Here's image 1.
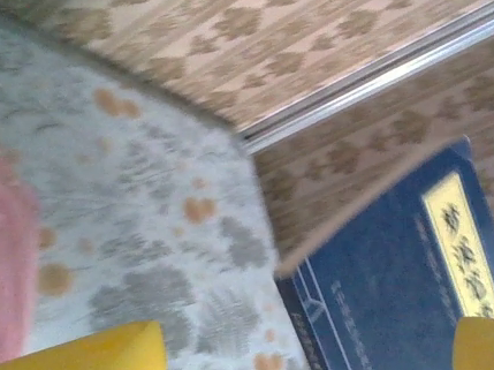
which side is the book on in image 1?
right
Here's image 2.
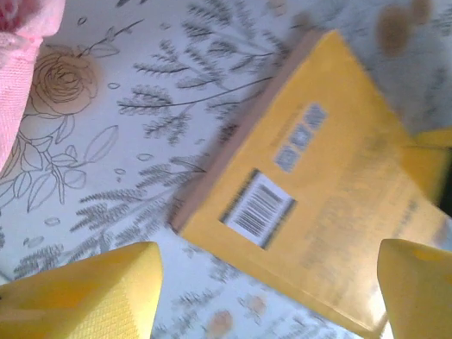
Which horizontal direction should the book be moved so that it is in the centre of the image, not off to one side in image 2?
left
